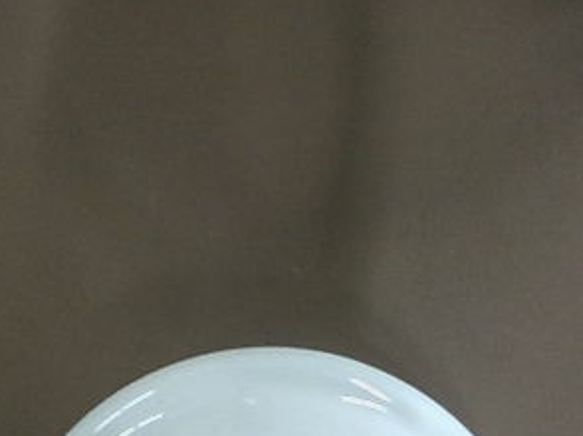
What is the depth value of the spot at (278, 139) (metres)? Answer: 0.19 metres
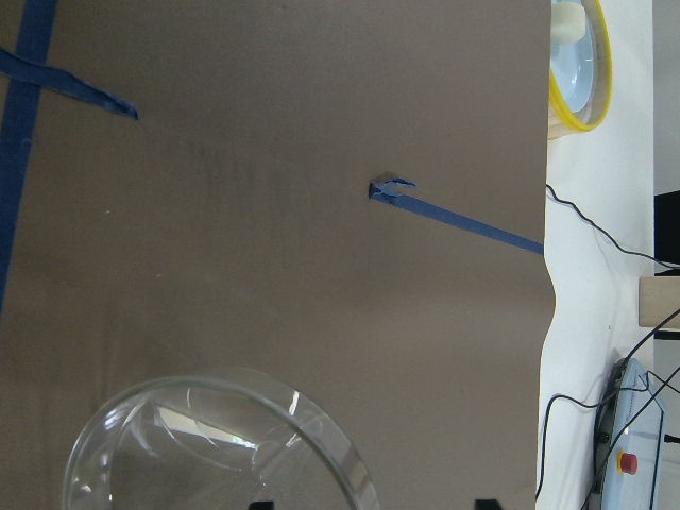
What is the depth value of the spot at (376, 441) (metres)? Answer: 0.29 metres
